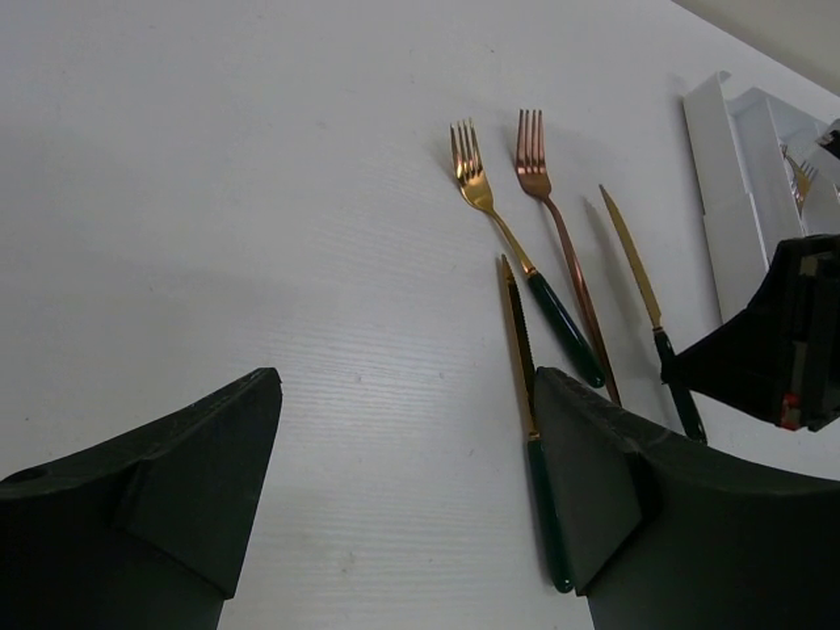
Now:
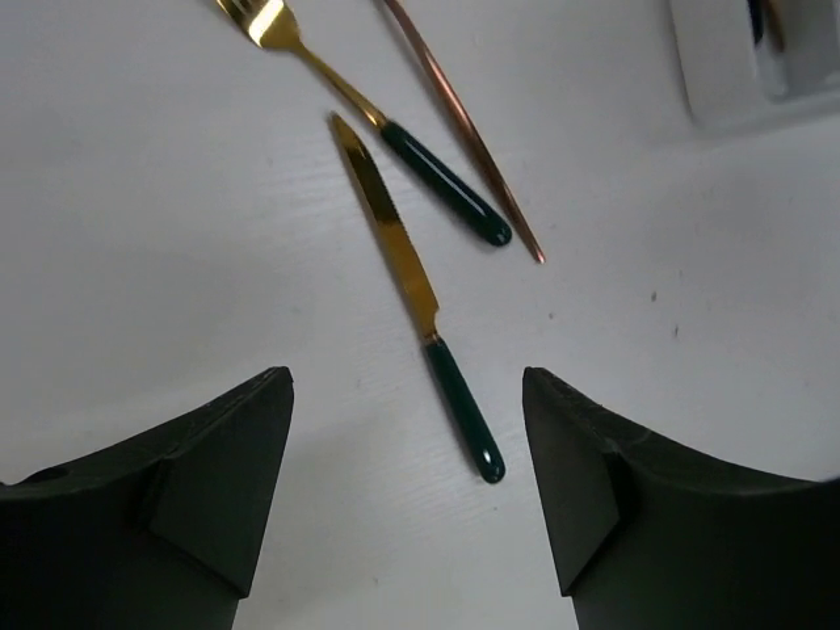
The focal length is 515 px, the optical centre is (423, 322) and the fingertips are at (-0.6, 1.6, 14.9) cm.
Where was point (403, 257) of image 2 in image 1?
[526, 367]
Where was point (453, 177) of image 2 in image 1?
[570, 321]
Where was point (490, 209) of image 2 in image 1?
[590, 352]
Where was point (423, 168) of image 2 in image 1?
[551, 310]
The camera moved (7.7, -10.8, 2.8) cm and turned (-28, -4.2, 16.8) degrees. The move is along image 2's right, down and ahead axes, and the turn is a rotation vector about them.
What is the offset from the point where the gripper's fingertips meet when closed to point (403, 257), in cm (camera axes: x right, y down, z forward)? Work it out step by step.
In image 1: (526, 367)
Lens distortion: small
Without the rotation = (526, 367) rotated by (28, 4.2, -16.8) degrees = (548, 62)
Disparity in y = 62 − 257 = -195 px
Pixels from centre = 62 − 322 = -260 px
Depth = (focal length × move down − pixels from centre × move ahead) / disparity = (515 × (-10.8) − (-260) × 2.8) / (-195) = (-5562 − (-728)) / (-195) = -4834 / (-195) = 24.8 cm
Right of the camera = (x − centre x) × depth / focal length = (403 − 423) × 24.8 / 515 = -1.0 cm
Down from the camera = (y − centre y) × depth / focal length = (257 − 322) × 24.8 / 515 = -3.1 cm
From the fingertips = (right, down, depth) − fingertips = (-1.0, -3.1, 24.8) − (-0.6, 1.6, 14.9) = (-0.4, -4.7, 9.9) cm
Between the fingers? no
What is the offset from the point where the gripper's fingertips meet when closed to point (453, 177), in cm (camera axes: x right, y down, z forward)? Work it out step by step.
In image 1: (570, 321)
Lens distortion: small
Without the rotation = (570, 321) rotated by (28, 4.2, -16.8) degrees = (590, -14)
Disparity in y = -14 − 177 = -191 px
Pixels from centre = -14 − 322 = -336 px
Depth = (focal length × move down − pixels from centre × move ahead) / disparity = (515 × (-10.8) − (-336) × 2.8) / (-191) = (-5562 − (-940.8)) / (-191) = -4621.2 / (-191) = 24.2 cm
Right of the camera = (x − centre x) × depth / focal length = (453 − 423) × 24.2 / 515 = 1.4 cm
Down from the camera = (y − centre y) × depth / focal length = (177 − 322) × 24.2 / 515 = -6.8 cm
From the fingertips = (right, down, depth) − fingertips = (1.4, -6.8, 24.2) − (-0.6, 1.6, 14.9) = (2.0, -8.4, 9.3) cm
Between the fingers? no
